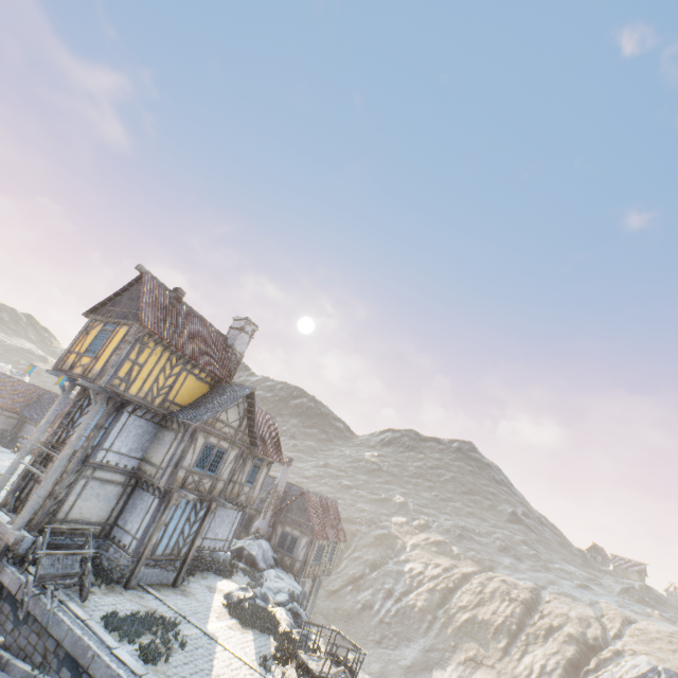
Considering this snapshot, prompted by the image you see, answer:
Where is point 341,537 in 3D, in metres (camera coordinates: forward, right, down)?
(31.94, 0.25, 18.71)

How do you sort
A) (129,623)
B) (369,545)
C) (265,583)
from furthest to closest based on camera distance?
(369,545), (265,583), (129,623)

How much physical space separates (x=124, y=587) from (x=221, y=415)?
793 cm

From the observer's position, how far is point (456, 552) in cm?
6388

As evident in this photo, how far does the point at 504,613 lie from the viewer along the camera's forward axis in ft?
150

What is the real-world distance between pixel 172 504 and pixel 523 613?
54.6m

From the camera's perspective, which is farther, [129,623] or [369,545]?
[369,545]

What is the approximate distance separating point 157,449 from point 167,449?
0.80 metres

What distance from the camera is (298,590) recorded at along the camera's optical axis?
22312mm

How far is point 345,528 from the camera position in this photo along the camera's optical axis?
63719mm

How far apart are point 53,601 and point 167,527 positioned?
17.0 feet

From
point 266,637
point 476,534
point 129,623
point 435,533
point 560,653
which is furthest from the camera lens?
point 476,534

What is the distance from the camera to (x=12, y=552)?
1277 cm

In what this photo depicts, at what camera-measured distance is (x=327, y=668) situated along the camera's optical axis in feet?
39.9

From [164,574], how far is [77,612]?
18.2ft

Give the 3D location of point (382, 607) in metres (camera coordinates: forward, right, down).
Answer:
(45.34, 5.88, 35.92)

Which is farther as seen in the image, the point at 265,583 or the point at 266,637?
the point at 265,583

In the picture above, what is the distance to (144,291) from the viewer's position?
16625 millimetres

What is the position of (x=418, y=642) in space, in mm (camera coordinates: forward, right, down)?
(40812, 9629, 36540)

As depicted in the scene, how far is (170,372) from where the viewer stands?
17141 mm

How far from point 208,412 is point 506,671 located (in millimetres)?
46074

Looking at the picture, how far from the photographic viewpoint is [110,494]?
1584cm

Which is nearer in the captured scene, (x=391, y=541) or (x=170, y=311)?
(x=170, y=311)
